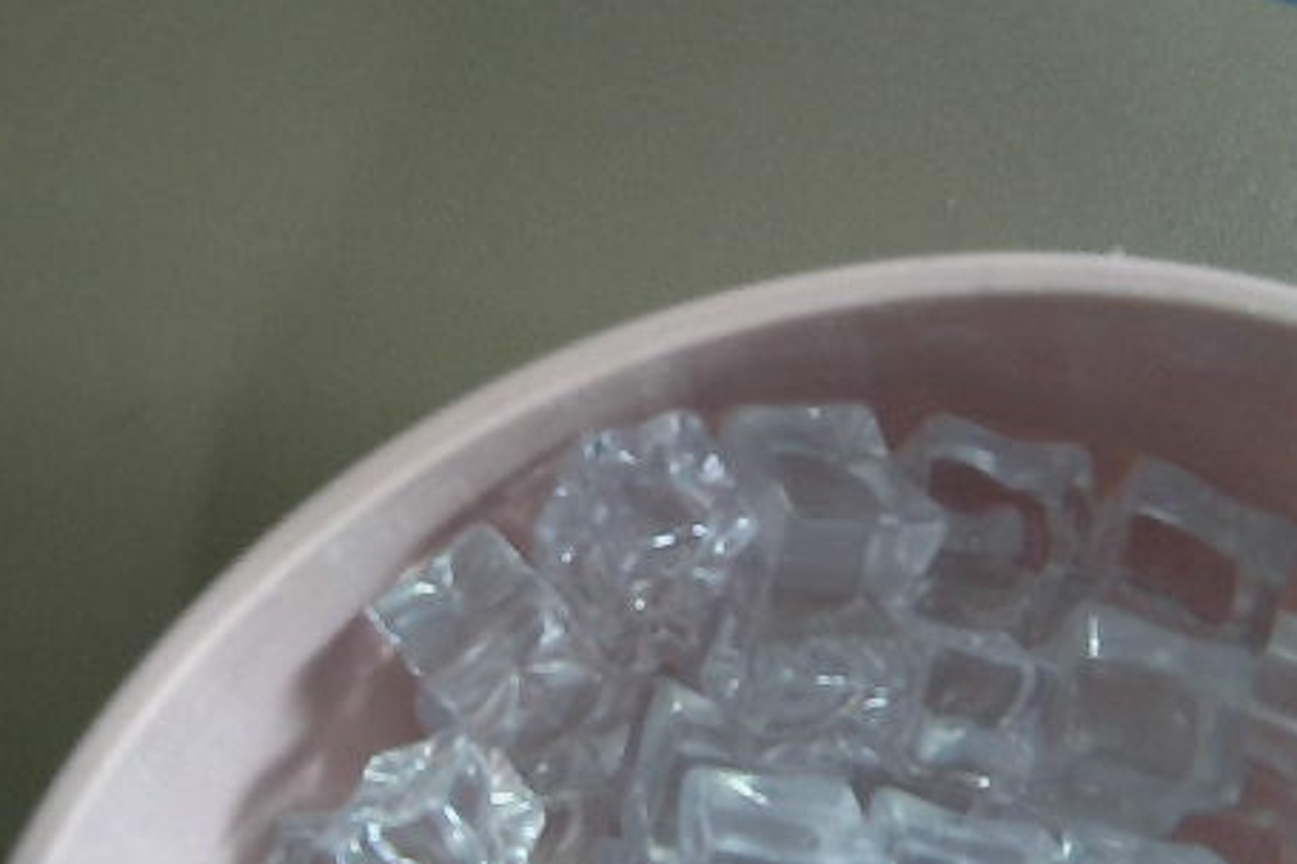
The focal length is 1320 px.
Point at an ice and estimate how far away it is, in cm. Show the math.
Pixel: (1010, 494)
Endpoints: (961, 627), (1006, 438)
Apparent size = √((1006 − 961)² + (627 − 438)²) = 194 px
True size ≈ 2.5 cm
Distance from the camera = focal length × true size / apparent size = 1320 × 2.5 / 194 = 17.0 cm
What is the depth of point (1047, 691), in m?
0.165
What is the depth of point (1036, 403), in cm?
16.1
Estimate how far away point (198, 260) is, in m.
0.207
